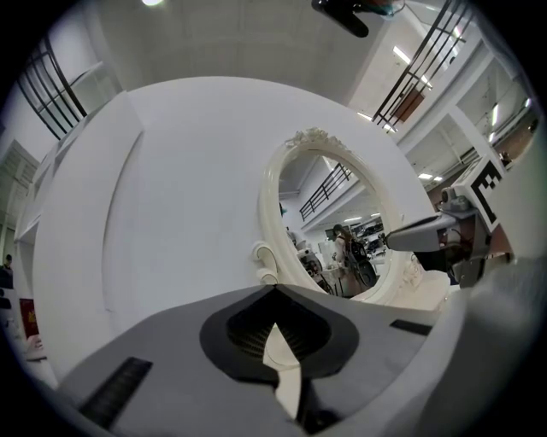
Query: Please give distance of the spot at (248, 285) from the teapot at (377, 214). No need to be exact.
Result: Teapot not visible
Query: Locate the curved white wall and estimate the distance from the camera (meters).
Result: (171, 197), 0.35 m
Query: From this vantage point, how far off is the spot at (173, 123)? No need to be exact.
Result: 0.48 m
